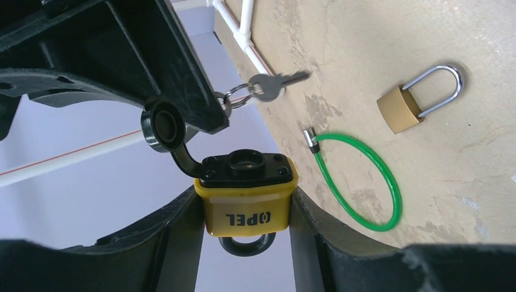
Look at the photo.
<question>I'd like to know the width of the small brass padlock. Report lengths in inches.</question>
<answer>~1.8 inches.</answer>
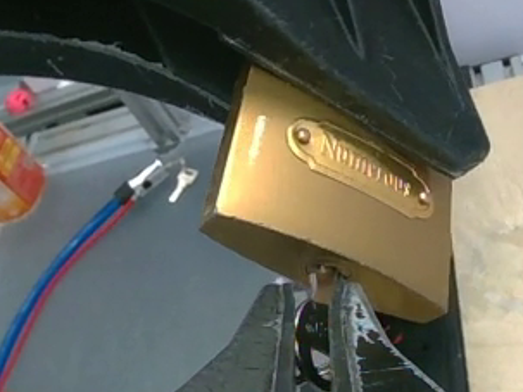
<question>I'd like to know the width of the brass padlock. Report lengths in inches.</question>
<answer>~1.3 inches.</answer>
